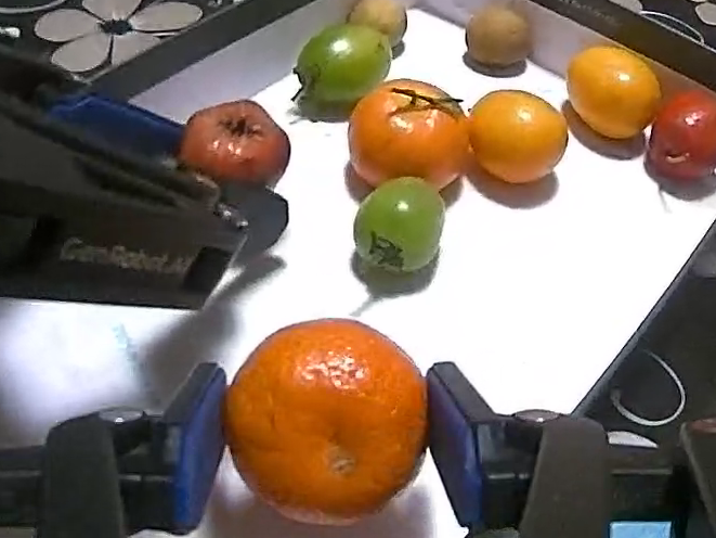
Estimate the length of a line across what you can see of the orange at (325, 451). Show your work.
True span: about 3.6 cm
Edges: (325, 320), (325, 523)
Span in the image = 523 - 320 = 203 px
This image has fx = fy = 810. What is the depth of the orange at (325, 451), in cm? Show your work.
Depth = focal length * true span / span in the image = 810 * 3.6 / 203 = 14.4 cm
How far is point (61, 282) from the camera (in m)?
0.13
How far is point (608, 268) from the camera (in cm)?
24.7
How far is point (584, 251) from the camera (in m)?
0.25
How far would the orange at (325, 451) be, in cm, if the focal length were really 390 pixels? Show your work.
Depth = focal length * true span / span in the image = 390 * 3.6 / 203 = 6.9 cm
